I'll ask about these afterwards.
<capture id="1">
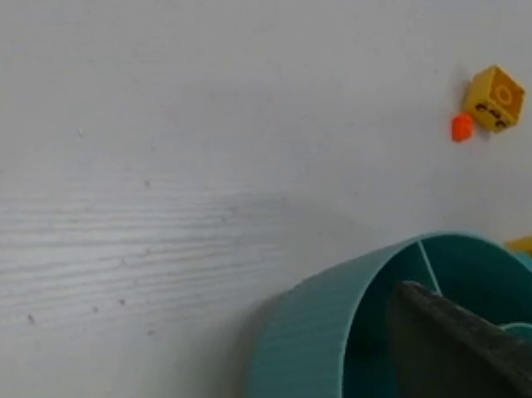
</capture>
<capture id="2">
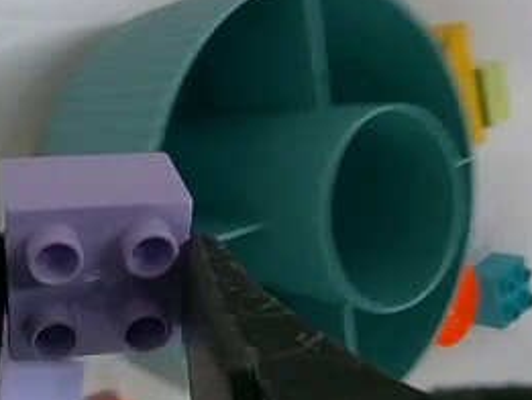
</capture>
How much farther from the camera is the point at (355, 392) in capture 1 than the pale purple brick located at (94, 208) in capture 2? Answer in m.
0.198m
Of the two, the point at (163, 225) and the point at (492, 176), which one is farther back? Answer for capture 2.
The point at (492, 176)
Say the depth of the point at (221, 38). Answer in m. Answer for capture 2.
Around 0.289m
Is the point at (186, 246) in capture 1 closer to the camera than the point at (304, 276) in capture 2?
No
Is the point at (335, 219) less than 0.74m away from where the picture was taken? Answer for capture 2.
Yes
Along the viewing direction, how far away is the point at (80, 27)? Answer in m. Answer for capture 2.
Around 0.302m
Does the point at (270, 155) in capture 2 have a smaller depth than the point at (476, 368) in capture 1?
No
